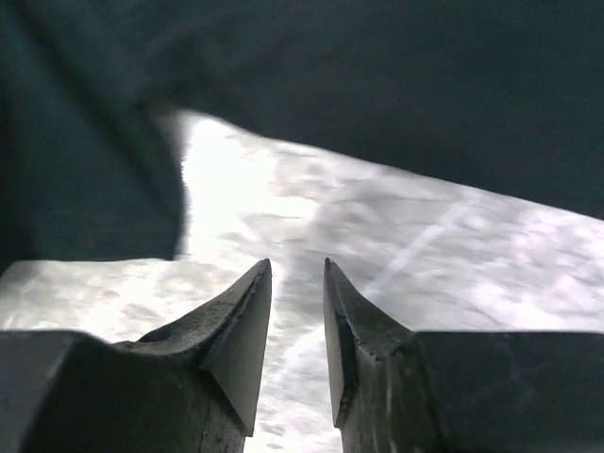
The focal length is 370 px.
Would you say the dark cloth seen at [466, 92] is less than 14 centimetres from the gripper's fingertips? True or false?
true
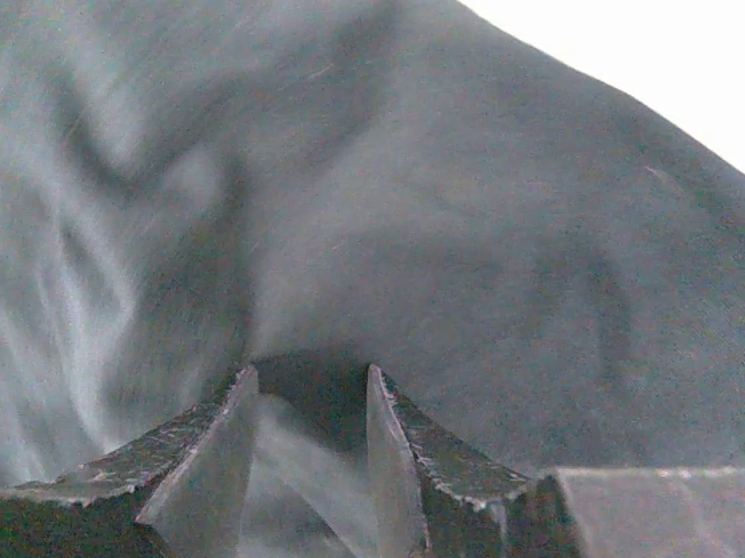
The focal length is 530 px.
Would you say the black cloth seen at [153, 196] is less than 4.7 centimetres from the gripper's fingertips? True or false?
false
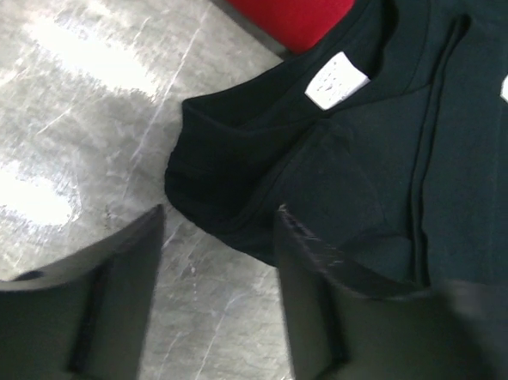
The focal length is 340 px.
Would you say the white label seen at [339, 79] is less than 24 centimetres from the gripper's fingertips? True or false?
true
